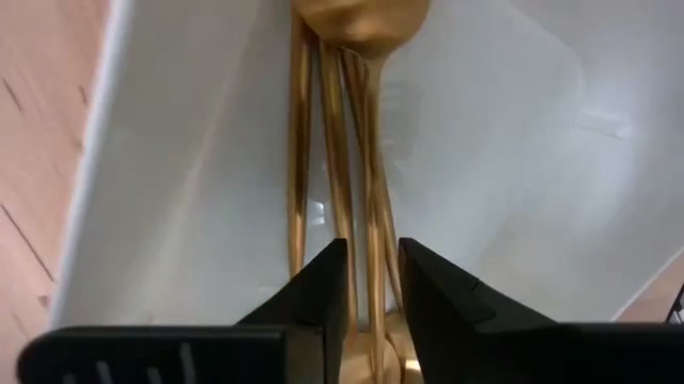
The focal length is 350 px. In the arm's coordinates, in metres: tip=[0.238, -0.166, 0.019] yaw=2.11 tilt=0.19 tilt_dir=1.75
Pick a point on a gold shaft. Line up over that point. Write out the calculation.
Gold shaft: pixel (331, 92)
Going straight down, the gripper lands at: (359, 218)
Error right in the image ≈ -0.010 m
Error up in the image ≈ 0.047 m
Image right, in the arm's axes = (cos(yaw), sin(yaw)) = (cos(2.11), sin(2.11)) = (-0.513, 0.858)
Image up, in the arm's axes = (-sin(yaw), cos(yaw)) = (-0.858, -0.513)
Move = error right · image right + error up · image up = -0.010 · (-0.513, 0.858) + 0.047 · (-0.858, -0.513) = (-0.035, -0.033) m
Target = tip + move = (0.238, -0.166) + (-0.035, -0.033) = (0.203, -0.199) m
Distance to move = √((-0.035)² + (-0.033)²) = 0.048 m
Lined up before the move (within 0.02 m)? 0.048 ≥ 0.02, so no
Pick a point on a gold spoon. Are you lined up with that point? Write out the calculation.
Gold spoon: pixel (367, 26)
Going straight down, the gripper lands at: (359, 218)
Error right in the image ≈ 0.000 m
Error up in the image ≈ 0.066 m
Image right, in the arm's axes = (cos(yaw), sin(yaw)) = (cos(2.11), sin(2.11)) = (-0.513, 0.858)
Image up, in the arm's axes = (-sin(yaw), cos(yaw)) = (-0.858, -0.513)
Move = error right · image right + error up · image up = 0.000 · (-0.513, 0.858) + 0.066 · (-0.858, -0.513) = (-0.057, -0.034) m
Target = tip + move = (0.238, -0.166) + (-0.057, -0.034) = (0.181, -0.200) m
Distance to move = √((-0.057)² + (-0.034)²) = 0.066 m
Lined up (within 0.02 m)? 0.066 ≥ 0.02, so no
